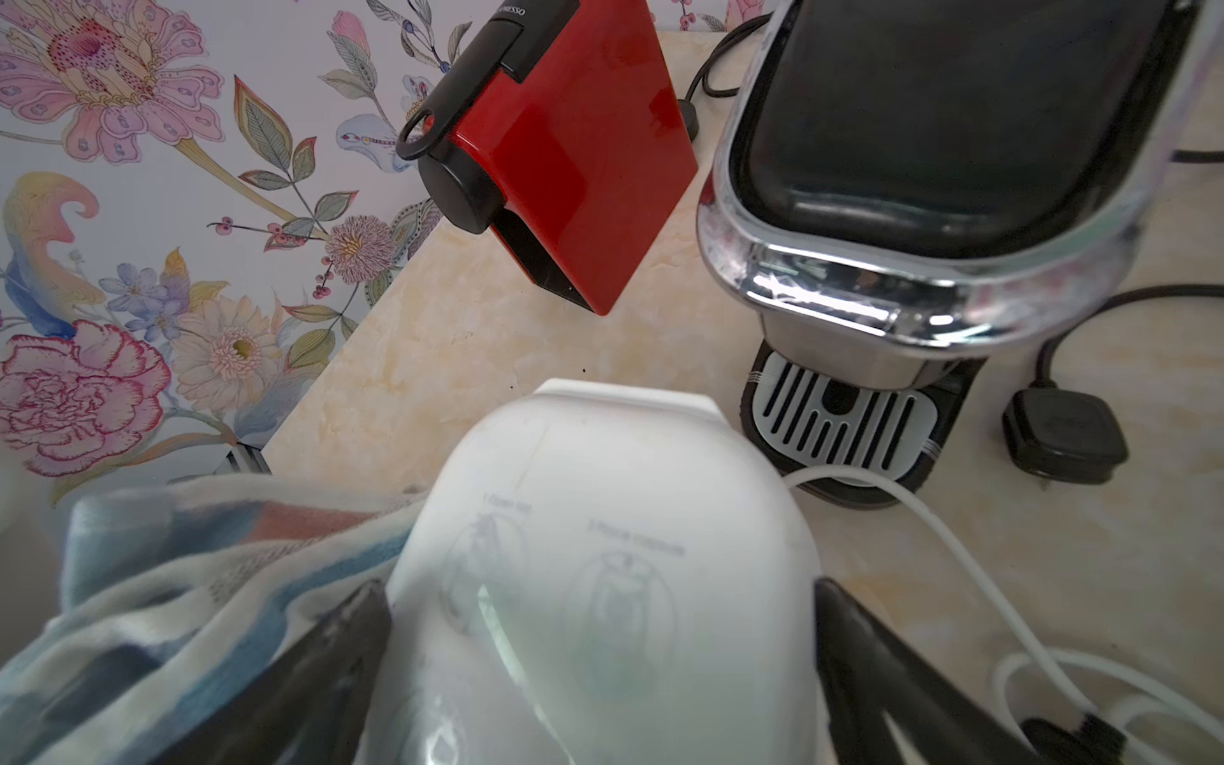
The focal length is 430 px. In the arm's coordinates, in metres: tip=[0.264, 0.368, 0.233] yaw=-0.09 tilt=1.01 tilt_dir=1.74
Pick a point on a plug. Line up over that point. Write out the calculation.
Plug: at (1064, 437)
Where the gripper would land: (600, 610)
Error right in the picture ~ 0.184 m
Error up in the picture ~ 0.077 m
Picture right, in the arm's axes = (cos(yaw), sin(yaw)) = (cos(-0.09), sin(-0.09)) = (0.996, -0.090)
Picture up, in the arm's axes = (-sin(yaw), cos(yaw)) = (0.090, 0.996)
Move = error right * picture right + error up * picture up = 0.184 * (0.996, -0.090) + 0.077 * (0.090, 0.996) = (0.190, 0.060) m
New position = tip + move = (0.264, 0.368) + (0.190, 0.060) = (0.454, 0.428) m
Length of the move = sqrt(0.190**2 + 0.060**2) = 0.199 m
Lined up before moving (within 0.02 m)? 0.199 >= 0.02, so no
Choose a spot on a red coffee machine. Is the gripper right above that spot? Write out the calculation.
Red coffee machine: at (554, 152)
Where the gripper would land: (600, 610)
Error right in the picture ~ -0.067 m
Error up in the picture ~ 0.270 m
Picture right, in the arm's axes = (cos(yaw), sin(yaw)) = (cos(-0.09), sin(-0.09)) = (0.996, -0.090)
Picture up, in the arm's axes = (-sin(yaw), cos(yaw)) = (0.090, 0.996)
Move = error right * picture right + error up * picture up = -0.067 * (0.996, -0.090) + 0.270 * (0.090, 0.996) = (-0.042, 0.275) m
New position = tip + move = (0.264, 0.368) + (-0.042, 0.275) = (0.222, 0.643) m
Length of the move = sqrt((-0.042)**2 + 0.275**2) = 0.278 m
Lined up (within 0.02 m)? 0.278 >= 0.02, so no
